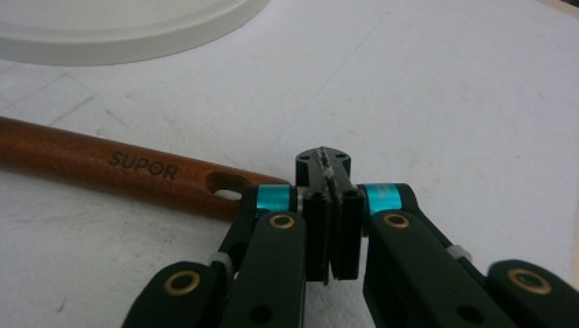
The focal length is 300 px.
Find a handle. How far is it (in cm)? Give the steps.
Pixel: (116, 167)
Edge pixels: (133, 195), (144, 147)
Size in pixels = √((144 − 133)² + (195 − 147)²) = 49 px
Actual size ≈ 1.7 cm
Distance = focal length × actual size / size in pixels = 300 × 1.7 / 49 = 10.4 cm
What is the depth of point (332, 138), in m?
0.128
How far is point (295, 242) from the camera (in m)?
0.061
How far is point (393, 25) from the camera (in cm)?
17.9
